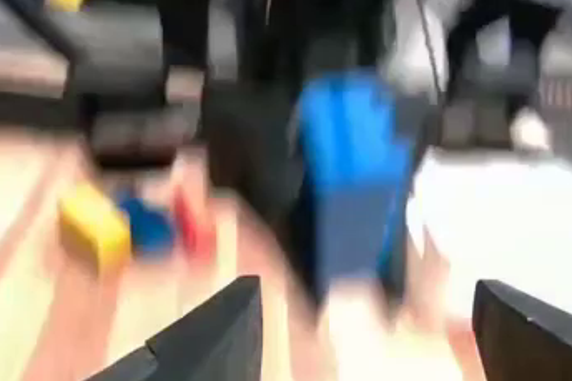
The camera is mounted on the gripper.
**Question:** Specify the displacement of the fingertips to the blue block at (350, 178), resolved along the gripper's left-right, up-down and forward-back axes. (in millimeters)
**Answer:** left 4; up 16; forward 31

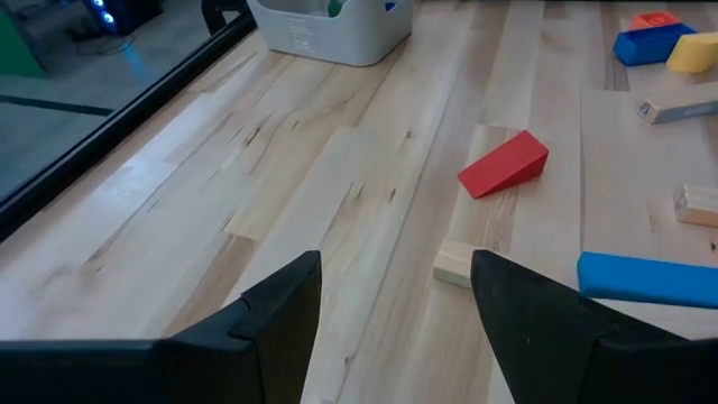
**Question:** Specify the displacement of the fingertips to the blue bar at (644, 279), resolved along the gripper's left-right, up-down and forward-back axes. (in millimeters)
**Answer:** right 152; down 56; forward 84

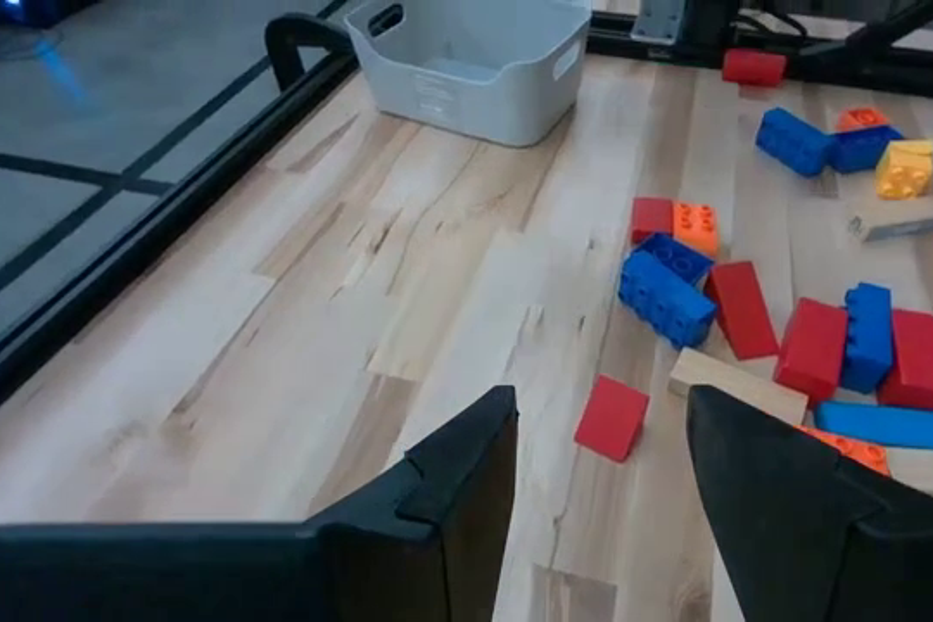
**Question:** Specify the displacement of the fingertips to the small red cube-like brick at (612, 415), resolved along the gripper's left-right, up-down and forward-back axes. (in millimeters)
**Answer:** right 24; down 101; forward 174

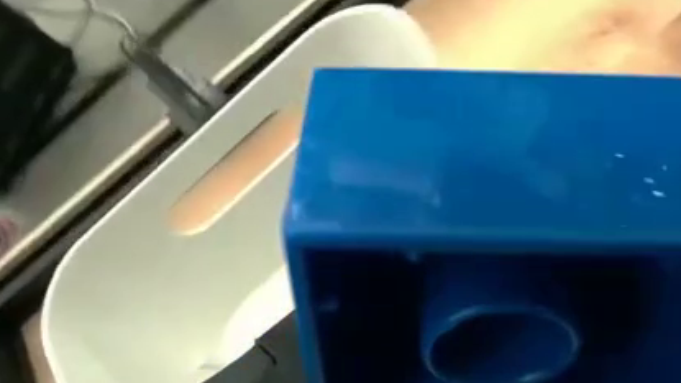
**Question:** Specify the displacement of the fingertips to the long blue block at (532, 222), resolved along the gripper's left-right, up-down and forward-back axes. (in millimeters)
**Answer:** right 2; up 41; back 59

